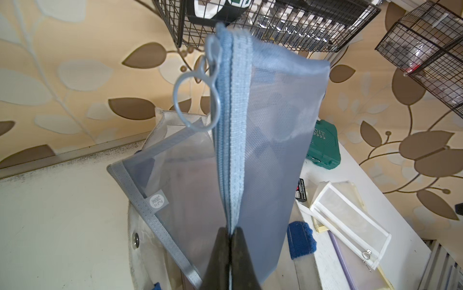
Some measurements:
Between the point at column 407, row 96 and the point at column 249, row 234, what's closest to the camera? The point at column 249, row 234, it seems.
How far is the point at column 155, row 156 from where the picture was taken? I'd estimate 8.0 inches.
what is distance of the point at column 305, row 165 to the camera The depth is 22.6 inches.
Estimate how far from the lens the point at column 80, row 168 is. Roughly 15.0 inches from the viewpoint.
camera to the point at column 154, row 149 distance pls It's roughly 8.0 inches from the lens.
Is the camera more than 6 inches away from the point at column 73, row 145? Write 1 for yes and 0 for no. 1
